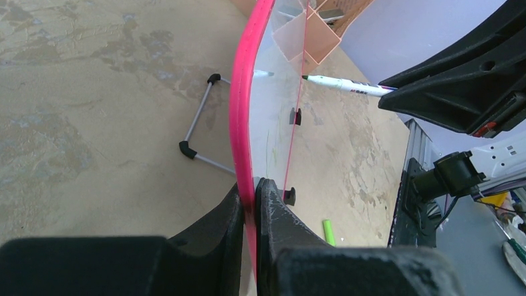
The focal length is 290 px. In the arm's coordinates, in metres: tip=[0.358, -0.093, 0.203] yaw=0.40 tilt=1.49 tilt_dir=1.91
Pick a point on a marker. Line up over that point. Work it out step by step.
Marker: pixel (362, 88)
Going straight down, the gripper lands at: (150, 262)
Error right in the image ≈ 0.088 m
Error up in the image ≈ 0.109 m
Image right, in the arm's axes = (cos(yaw), sin(yaw)) = (cos(0.40), sin(0.40)) = (0.921, 0.389)
Image up, in the arm's axes = (-sin(yaw), cos(yaw)) = (-0.389, 0.921)
Move = error right · image right + error up · image up = 0.088 · (0.921, 0.389) + 0.109 · (-0.389, 0.921) = (0.039, 0.135) m
Goal = tip + move = (0.358, -0.093) + (0.039, 0.135) = (0.397, 0.042) m
Length of the move = √(0.039² + 0.135²) = 0.141 m
Lined up to begin with (within 0.02 m)? 0.141 ≥ 0.02, so no
